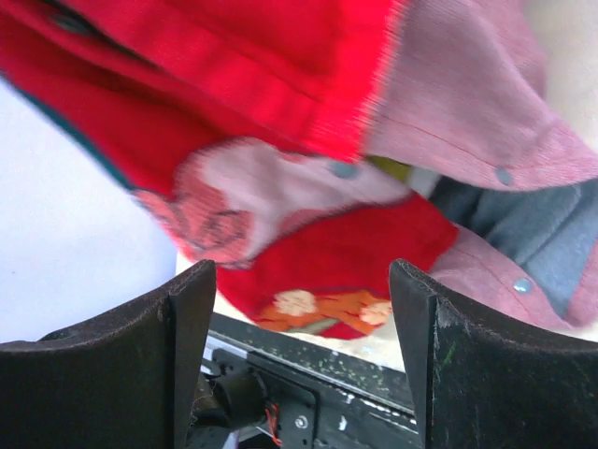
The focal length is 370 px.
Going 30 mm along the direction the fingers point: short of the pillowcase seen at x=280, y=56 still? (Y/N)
Y
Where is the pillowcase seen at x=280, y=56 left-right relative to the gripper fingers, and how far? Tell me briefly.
For the pillowcase seen at x=280, y=56: 8 mm left.
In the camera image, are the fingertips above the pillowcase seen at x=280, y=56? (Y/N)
N.
